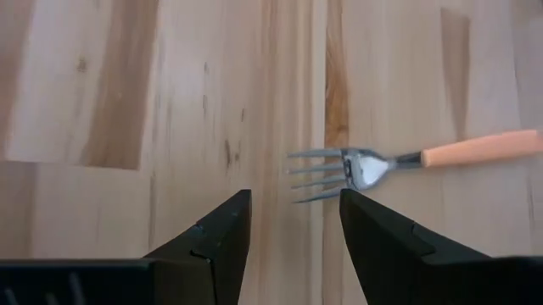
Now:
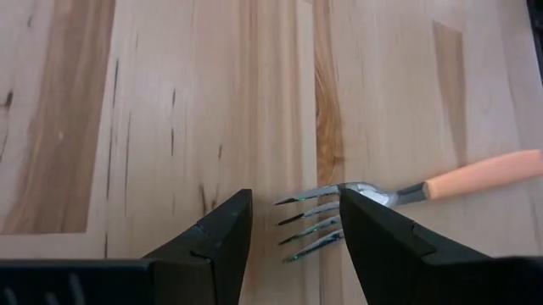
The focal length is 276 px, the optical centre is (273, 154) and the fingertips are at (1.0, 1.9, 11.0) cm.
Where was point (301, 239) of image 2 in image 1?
[308, 188]
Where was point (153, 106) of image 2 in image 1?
[190, 77]
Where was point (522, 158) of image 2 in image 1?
[521, 138]
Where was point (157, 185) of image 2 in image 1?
[192, 139]
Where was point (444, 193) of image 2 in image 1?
[440, 163]
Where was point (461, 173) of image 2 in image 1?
[459, 146]
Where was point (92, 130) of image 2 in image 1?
[142, 93]
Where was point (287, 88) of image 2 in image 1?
[301, 66]
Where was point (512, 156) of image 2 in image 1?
[512, 135]
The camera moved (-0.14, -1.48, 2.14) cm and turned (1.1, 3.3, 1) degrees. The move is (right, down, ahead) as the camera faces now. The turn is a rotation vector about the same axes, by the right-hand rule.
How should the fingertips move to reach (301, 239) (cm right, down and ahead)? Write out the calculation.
Match in image 1: (308, 188)
Lens distortion: small
Corrected for the turn = (308, 188) rotated by (-1.1, -3.3, -1) degrees = (293, 193)
Shift in y = 193 - 239 = -46 px
Pixels from centre = 193 - 154 = 39 px
Depth = (focal length * move down - pixels from centre * move ahead) / shift = (276 * (-1.48) - 39 * 2.14) / (-46) = (-408.48 - 83.46) / (-46) = -491.94 / (-46) = 10.7 cm
Right of the camera = (x - centre x) * depth / focal length = (301 - 273) * 10.7 / 276 = 1.1 cm
Down from the camera = (y - centre y) * depth / focal length = (239 - 154) * 10.7 / 276 = 3.3 cm
From the fingertips = (right, down, depth) - fingertips = (1.1, 3.3, 10.7) - (1.0, 1.9, 11.0) = (0.1, 1.4, -0.3) cm
Would the fingertips close on that exact spot? maybe
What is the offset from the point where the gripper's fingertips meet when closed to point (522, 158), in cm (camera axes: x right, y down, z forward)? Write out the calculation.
Match in image 1: (521, 138)
Lens distortion: small
Corrected for the turn = (521, 138) rotated by (-1.1, -3.3, -1) degrees = (493, 140)
Shift in x = 493 - 522 = -29 px
Pixels from centre = 493 - 273 = 220 px
Depth = (focal length * move right - pixels from centre * move ahead) / shift = (276 * (-0.14) - 220 * 2.14) / (-29) = (-38.64 - 470.8) / (-29) = -509.44 / (-29) = 17.6 cm
Right of the camera ~ 16.1 cm
Down from the camera ~ 0.3 cm
From the fingertips = (right, down, depth) - fingertips = (16.1, 0.3, 17.6) - (1.0, 1.9, 11.0) = (15.1, -1.6, 6.6) cm
Would the fingertips close on that exact spot? no
